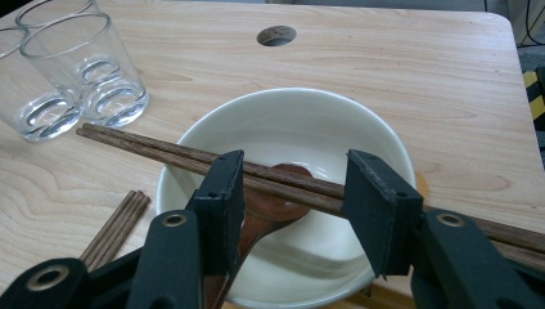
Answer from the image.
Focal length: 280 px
Please compute the straight-line distance between the surface at (x=232, y=34) and the surface at (x=238, y=26). I need it in mm.
20 mm.
how far the surface at (x=266, y=21) from the surface at (x=480, y=56)
A: 249 mm B: 482 mm
A: 249 mm
Give the depth of the surface at (x=266, y=21) relative to the camera.
A: 1187 mm B: 2113 mm C: 666 mm D: 374 mm
D: 374 mm
the camera and the surface at (x=232, y=34) more than 540 mm apart?
A: Yes B: No
B: No
How far away from the viewer does the surface at (x=133, y=53) sit?
A: 517 mm B: 367 mm
B: 367 mm
